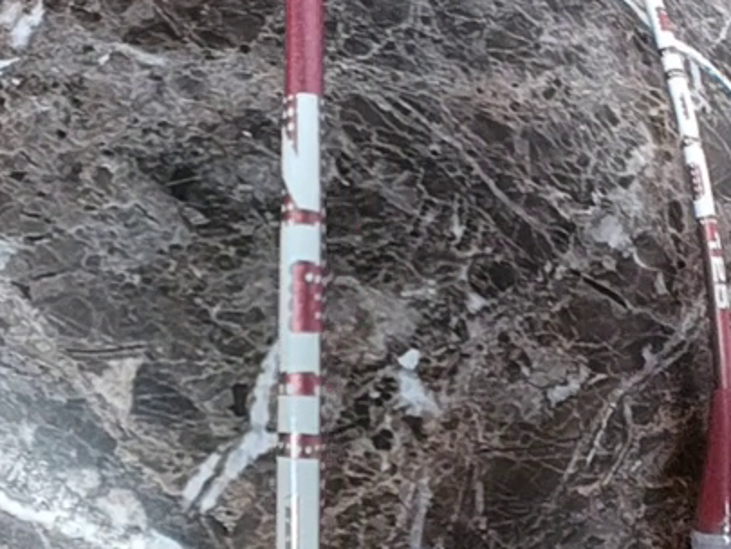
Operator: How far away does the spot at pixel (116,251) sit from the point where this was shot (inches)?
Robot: 6.2
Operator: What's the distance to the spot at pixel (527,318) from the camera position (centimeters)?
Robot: 17.4
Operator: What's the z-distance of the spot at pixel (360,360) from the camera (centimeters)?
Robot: 16.4
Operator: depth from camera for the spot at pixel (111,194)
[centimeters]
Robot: 16.0
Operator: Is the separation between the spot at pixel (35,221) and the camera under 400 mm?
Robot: Yes.
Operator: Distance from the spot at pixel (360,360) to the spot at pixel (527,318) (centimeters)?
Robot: 5.0
